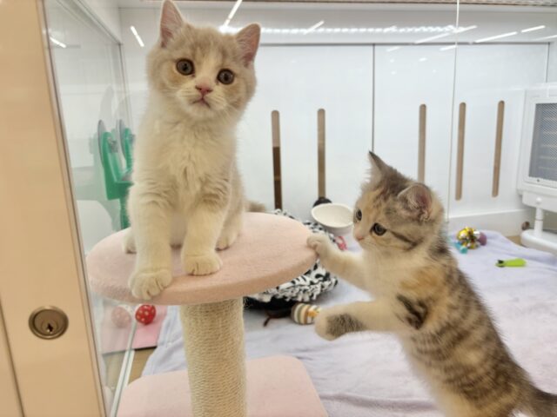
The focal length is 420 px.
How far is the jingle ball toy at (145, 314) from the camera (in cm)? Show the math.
Endpoints: (134, 314), (156, 314)
Actual span: about 4.4 cm
Span in the image = 156 - 134 = 22 px
Distance from the camera = focal length * actual span / span in the image = 420 * 4.4 / 22 = 84.0 cm
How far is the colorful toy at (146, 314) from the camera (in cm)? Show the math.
Endpoints: (134, 314), (156, 314)
Actual span: about 4.4 cm
Span in the image = 156 - 134 = 22 px
Distance from the camera = focal length * actual span / span in the image = 420 * 4.4 / 22 = 84.0 cm
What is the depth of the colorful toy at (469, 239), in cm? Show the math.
Endpoints: (456, 238), (486, 238)
Actual span: about 9.0 cm
Span in the image = 486 - 456 = 30 px
Distance from the camera = focal length * actual span / span in the image = 420 * 9.0 / 30 = 126.0 cm
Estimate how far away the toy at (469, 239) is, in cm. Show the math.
Endpoints: (456, 238), (486, 238)
Actual span: about 8.8 cm
Span in the image = 486 - 456 = 30 px
Distance from the camera = focal length * actual span / span in the image = 420 * 8.8 / 30 = 123.2 cm
